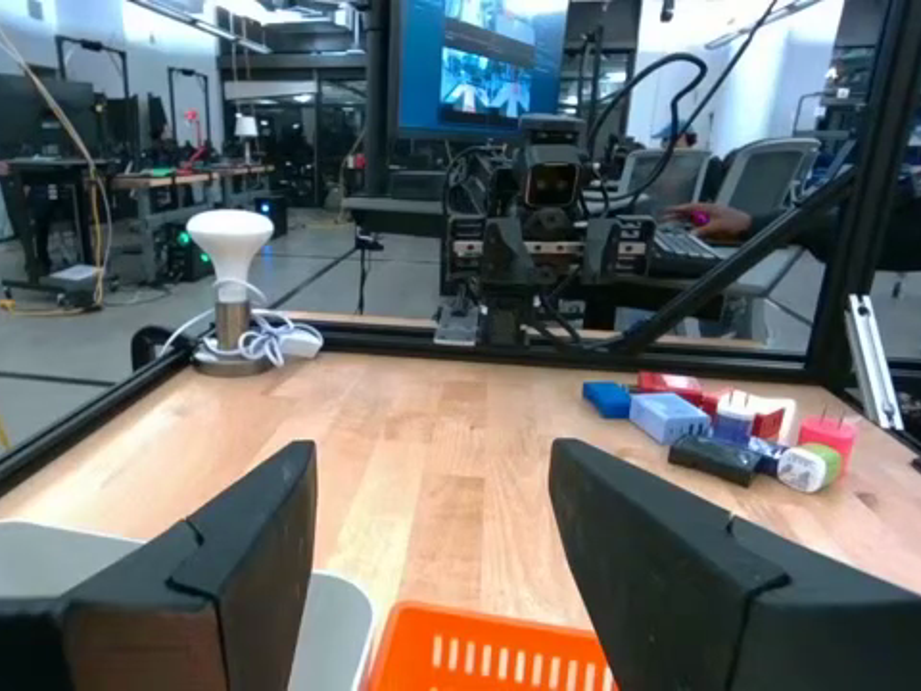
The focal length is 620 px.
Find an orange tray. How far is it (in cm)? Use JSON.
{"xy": [451, 649], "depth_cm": 25.6}
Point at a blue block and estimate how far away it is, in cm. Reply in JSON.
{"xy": [664, 413], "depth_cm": 54.3}
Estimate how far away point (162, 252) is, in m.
4.810
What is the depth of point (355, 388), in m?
0.666
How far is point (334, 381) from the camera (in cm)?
69.1
